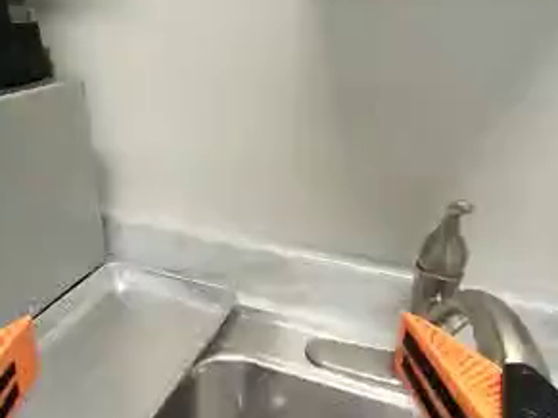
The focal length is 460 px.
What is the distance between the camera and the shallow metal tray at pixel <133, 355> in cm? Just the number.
56.4

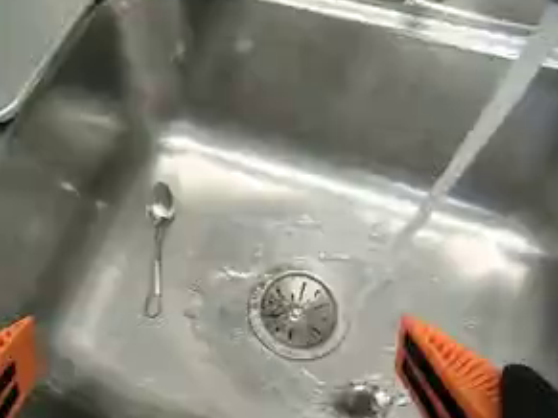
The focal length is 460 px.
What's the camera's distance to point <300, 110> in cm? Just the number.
51.0

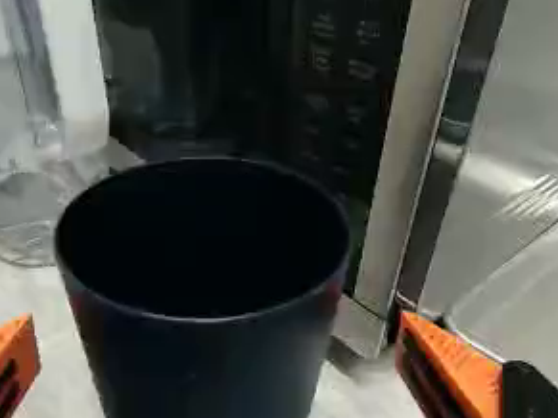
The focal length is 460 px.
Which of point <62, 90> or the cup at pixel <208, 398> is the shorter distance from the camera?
cup at pixel <208, 398>

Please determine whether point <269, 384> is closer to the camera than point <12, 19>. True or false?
true

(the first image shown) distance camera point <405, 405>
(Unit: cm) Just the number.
54.0

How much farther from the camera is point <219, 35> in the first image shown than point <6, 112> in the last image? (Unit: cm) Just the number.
31.2

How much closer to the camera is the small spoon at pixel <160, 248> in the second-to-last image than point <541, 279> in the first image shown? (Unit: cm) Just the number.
8.4

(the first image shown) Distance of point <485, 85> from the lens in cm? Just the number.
54.1

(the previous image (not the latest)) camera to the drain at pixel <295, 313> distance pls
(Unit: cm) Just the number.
50.9

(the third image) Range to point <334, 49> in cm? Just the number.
21.5

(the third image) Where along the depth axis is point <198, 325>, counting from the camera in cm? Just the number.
10.2

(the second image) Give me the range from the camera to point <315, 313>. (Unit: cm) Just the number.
51.0

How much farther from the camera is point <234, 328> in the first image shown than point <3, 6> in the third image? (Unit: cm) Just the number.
39.1

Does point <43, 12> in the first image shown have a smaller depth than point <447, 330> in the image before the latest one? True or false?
false

